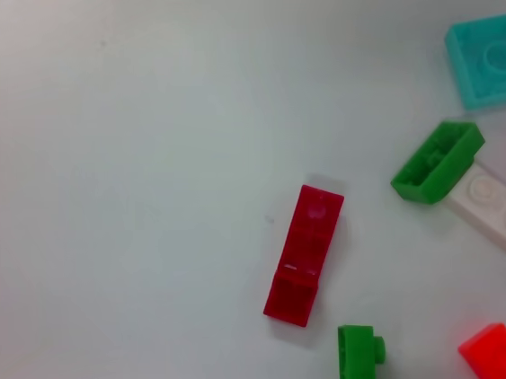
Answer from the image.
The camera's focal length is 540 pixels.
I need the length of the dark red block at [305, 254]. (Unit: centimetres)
About 4.9 centimetres.

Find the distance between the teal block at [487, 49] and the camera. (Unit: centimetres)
About 20.5 centimetres.

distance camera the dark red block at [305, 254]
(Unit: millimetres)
About 194 millimetres.

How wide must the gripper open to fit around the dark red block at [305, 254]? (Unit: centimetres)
About 1.5 centimetres.

